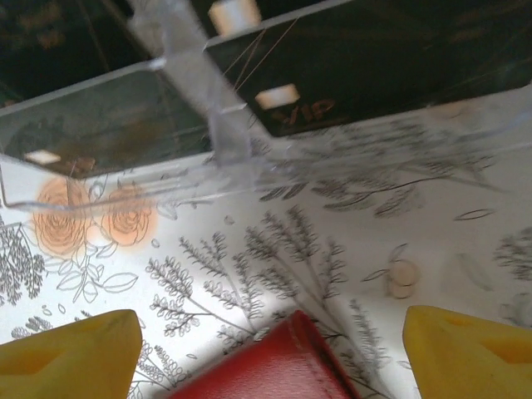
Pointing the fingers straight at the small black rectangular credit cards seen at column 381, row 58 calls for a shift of 29 mm right and 69 mm up.
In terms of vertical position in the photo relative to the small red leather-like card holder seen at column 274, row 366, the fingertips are further up.
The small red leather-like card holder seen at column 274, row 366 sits 26 mm from the gripper's fingertips.
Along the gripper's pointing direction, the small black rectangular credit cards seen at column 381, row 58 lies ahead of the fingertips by 24 mm.
